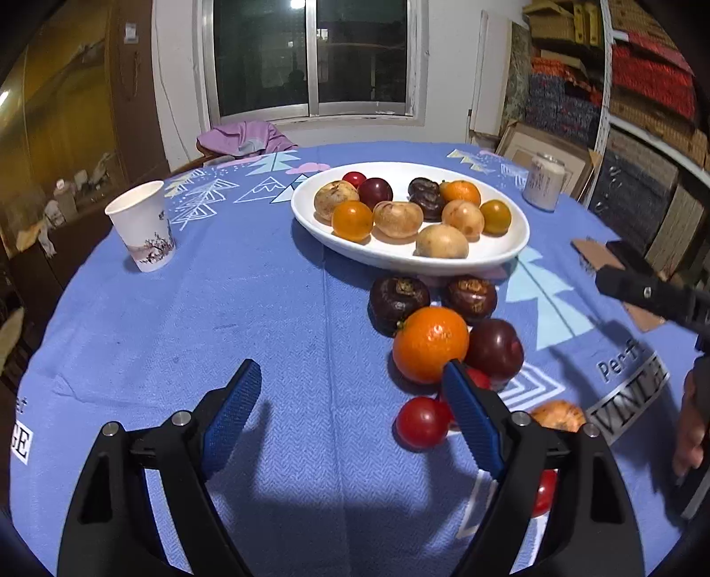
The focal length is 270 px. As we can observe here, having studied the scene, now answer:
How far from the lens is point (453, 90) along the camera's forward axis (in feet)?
3.66

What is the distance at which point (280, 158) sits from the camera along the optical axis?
0.49 m

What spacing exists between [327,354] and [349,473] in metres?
0.08

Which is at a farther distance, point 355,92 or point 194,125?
point 355,92

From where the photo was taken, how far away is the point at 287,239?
10.73 inches

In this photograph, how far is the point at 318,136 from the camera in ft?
4.05

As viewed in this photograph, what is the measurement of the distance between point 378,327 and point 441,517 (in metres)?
0.13

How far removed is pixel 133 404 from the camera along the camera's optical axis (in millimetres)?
131

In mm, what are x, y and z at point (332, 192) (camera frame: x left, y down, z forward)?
(18, -97, 254)

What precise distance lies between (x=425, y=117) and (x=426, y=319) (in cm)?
150.1

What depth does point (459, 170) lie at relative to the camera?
461 millimetres

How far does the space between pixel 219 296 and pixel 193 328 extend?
0.04m

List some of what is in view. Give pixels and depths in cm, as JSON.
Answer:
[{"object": "small red fruit", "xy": [420, 422], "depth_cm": 11.8}, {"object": "white plate", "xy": [510, 255], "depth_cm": 19.1}, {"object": "blue tablecloth", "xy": [222, 320], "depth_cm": 19.2}, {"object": "dark red plum", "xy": [496, 349], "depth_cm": 13.4}]

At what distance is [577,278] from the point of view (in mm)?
225

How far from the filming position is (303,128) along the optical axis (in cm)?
119.9

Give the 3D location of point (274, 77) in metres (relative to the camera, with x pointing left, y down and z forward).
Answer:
(0.399, -1.126, 1.056)

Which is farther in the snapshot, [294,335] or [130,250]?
[130,250]

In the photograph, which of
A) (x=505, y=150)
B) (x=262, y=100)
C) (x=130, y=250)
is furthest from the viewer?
(x=505, y=150)
